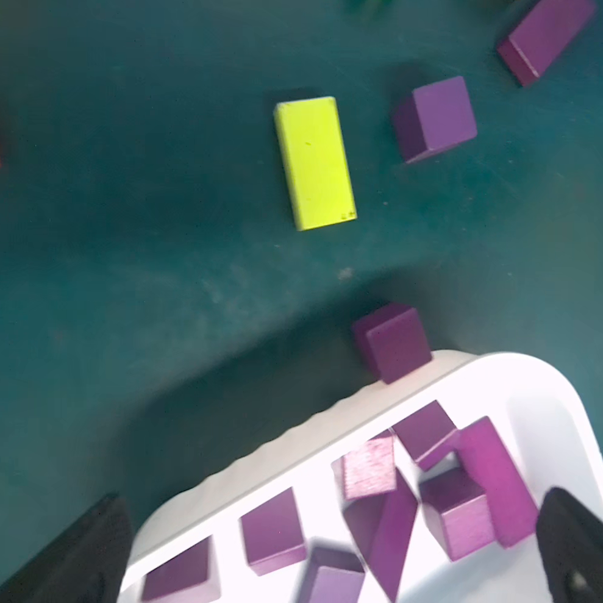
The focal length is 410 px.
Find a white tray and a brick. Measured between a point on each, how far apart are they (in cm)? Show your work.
White tray: at (529, 413), depth ~ 22.7 cm
Brick: at (561, 12), depth ~ 23.8 cm
Gap in the image plane ~ 21.6 cm
Depth gap = 23.8 - 22.7 = 1.1 cm
Total distance = sqrt(gap in the image plane**2 + depth gap**2) = sqrt(21.6**2 + 1.1**2) = 21.6 cm
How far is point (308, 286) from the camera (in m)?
0.225
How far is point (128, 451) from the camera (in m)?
0.207
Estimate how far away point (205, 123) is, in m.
0.208
